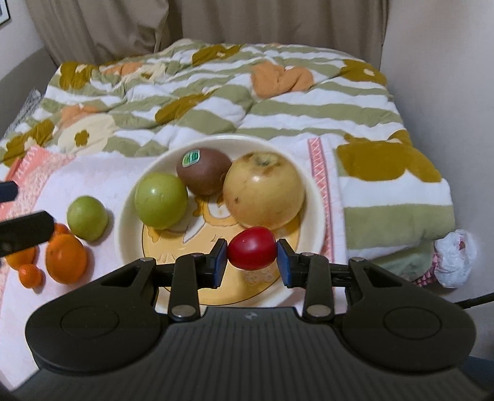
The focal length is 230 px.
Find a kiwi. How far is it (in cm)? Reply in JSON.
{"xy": [203, 169], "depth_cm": 22.2}
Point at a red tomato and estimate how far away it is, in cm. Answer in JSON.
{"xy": [253, 250], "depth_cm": 13.4}
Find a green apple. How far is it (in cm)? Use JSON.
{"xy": [162, 196], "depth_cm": 19.9}
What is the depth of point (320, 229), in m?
0.186
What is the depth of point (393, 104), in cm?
61.5
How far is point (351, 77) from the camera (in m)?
0.729
